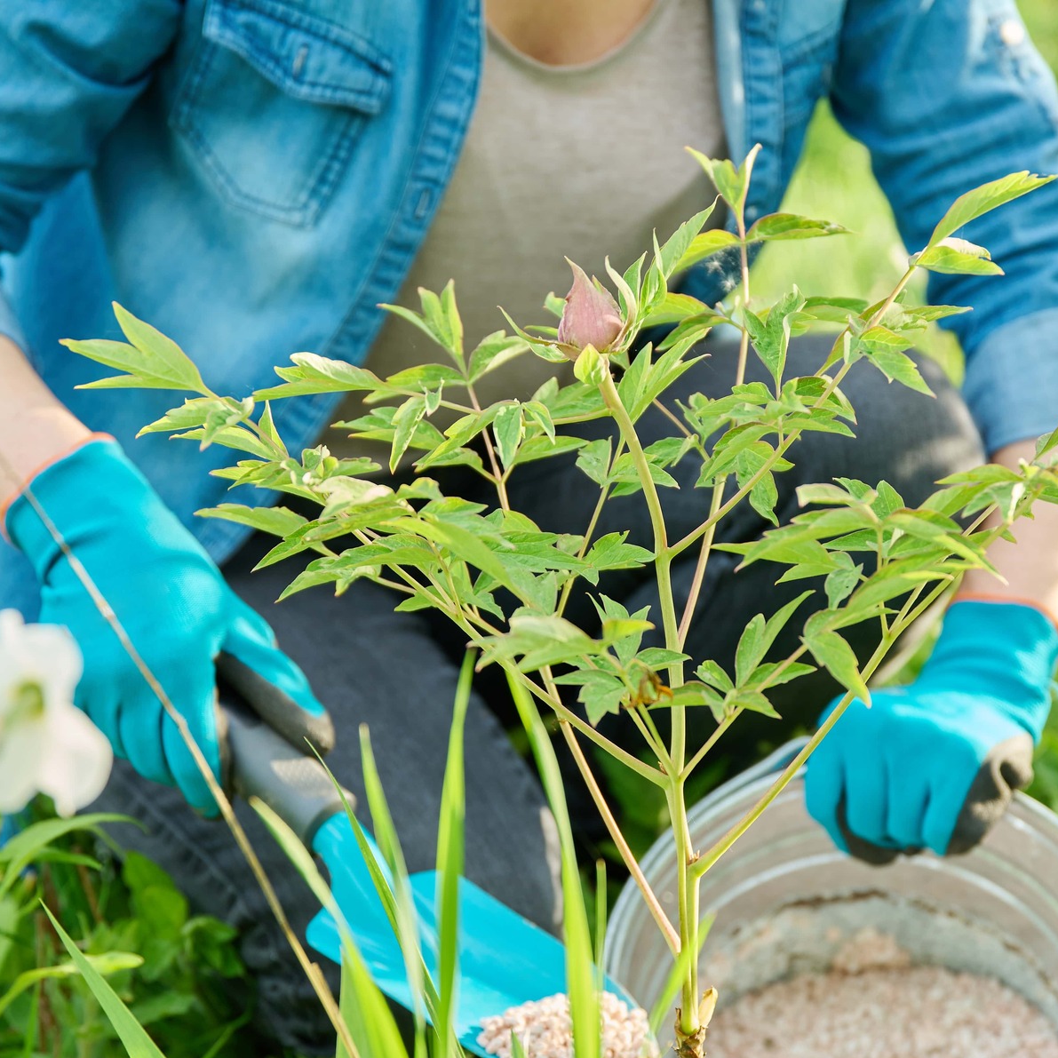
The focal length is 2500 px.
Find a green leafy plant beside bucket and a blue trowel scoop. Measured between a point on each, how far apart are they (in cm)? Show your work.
Green leafy plant beside bucket: at (735, 451), depth ≈ 97.1 cm
Blue trowel scoop: at (346, 852), depth ≈ 124.4 cm
Offset in the image plane ≈ 24.5 cm
Depth offset = 124.4 - 97.1 = 27.3 cm
Distance = √(offset in the image plane² + depth offset²) = √(24.5² + 27.3²) = 36.7 cm
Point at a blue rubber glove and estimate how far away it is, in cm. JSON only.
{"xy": [155, 620], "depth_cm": 126.8}
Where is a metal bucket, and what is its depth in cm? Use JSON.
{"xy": [937, 922], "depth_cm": 155.2}
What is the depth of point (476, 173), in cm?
145.0
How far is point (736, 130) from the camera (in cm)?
146.9
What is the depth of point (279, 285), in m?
1.447
